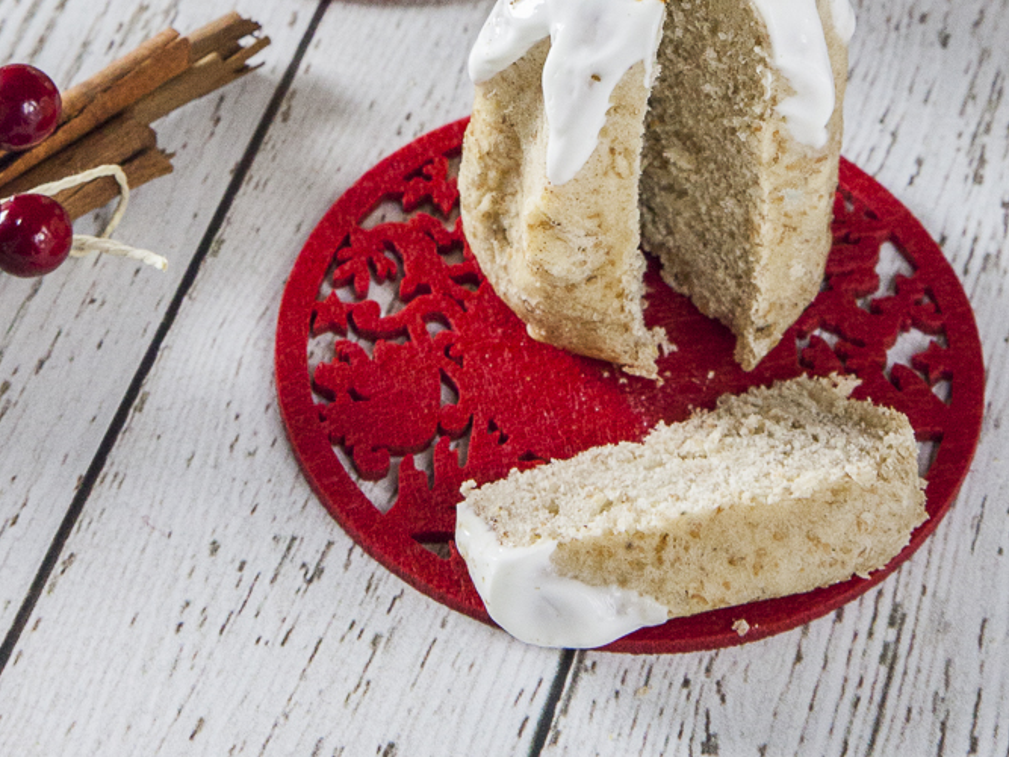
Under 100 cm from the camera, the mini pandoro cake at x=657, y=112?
yes

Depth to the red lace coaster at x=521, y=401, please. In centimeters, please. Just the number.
50.0

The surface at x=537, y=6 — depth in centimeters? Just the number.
48.5

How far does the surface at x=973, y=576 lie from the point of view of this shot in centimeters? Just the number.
49.2

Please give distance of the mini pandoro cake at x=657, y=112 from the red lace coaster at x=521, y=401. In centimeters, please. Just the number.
4.7

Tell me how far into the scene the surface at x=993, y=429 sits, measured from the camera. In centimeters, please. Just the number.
50.9

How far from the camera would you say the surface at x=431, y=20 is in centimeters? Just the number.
56.3

